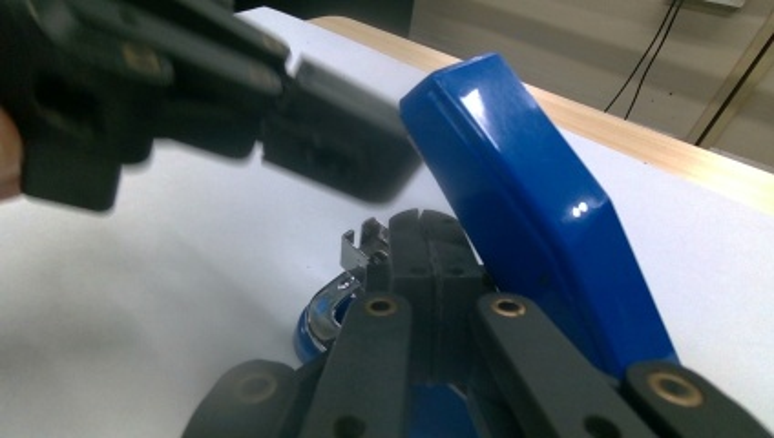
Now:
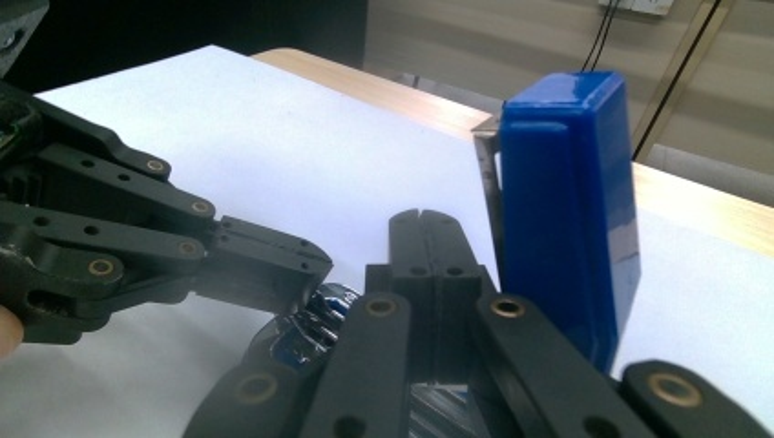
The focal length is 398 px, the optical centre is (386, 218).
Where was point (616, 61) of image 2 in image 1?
[677, 55]
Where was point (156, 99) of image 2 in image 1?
hidden
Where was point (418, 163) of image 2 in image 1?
hidden
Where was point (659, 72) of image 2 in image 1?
[726, 69]
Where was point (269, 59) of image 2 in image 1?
[324, 24]
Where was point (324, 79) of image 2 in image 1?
[377, 47]
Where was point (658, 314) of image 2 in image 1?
[759, 314]
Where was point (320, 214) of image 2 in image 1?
hidden
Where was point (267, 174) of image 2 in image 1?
hidden
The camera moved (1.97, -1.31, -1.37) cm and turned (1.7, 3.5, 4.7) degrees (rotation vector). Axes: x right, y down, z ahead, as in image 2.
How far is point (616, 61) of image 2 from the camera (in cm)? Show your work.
Match in image 1: (677, 55)
Lens distortion: small
With the camera's turn undone = (677, 55) rotated by (-1.7, -3.5, -4.7) degrees = (625, 54)
Disparity in x = 625 - 616 = 9 px, too small to triangulate
Depth by eye: about 113.0 cm
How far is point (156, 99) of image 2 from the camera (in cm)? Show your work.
Match in image 1: hidden, so can't triangulate
Depth by eye: about 33.6 cm
